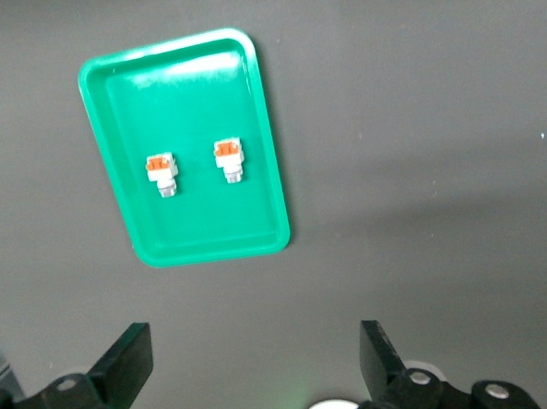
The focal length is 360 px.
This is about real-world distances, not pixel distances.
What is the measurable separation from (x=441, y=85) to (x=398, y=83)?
0.187 feet

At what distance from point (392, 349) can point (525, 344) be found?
0.645 metres

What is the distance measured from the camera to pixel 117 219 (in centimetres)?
61.5

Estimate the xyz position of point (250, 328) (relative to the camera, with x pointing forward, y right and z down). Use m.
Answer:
(0.656, -0.043, 0.229)

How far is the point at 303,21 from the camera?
0.480 m

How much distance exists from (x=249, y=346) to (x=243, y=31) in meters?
0.537

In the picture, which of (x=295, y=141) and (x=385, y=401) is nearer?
(x=385, y=401)

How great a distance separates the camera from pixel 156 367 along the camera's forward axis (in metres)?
0.716

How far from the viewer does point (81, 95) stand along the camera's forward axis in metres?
0.551

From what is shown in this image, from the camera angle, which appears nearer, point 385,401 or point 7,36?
point 385,401

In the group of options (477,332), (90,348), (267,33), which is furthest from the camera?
(90,348)

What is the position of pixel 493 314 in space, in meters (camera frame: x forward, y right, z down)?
(0.588, 0.371, 0.186)

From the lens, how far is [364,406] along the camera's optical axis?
0.086m

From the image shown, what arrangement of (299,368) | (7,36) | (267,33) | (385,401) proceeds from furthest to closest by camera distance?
(299,368) > (7,36) > (267,33) > (385,401)

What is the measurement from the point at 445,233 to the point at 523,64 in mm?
254

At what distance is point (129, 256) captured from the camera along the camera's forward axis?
0.637 metres

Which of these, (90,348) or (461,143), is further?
(90,348)

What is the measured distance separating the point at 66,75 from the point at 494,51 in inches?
23.91

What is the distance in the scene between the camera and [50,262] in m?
0.663

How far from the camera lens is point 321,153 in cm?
53.5

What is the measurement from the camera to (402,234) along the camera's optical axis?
562mm

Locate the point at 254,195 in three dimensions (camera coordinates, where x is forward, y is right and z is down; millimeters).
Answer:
(570, -31, -14)

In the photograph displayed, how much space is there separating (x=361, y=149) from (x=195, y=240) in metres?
0.311
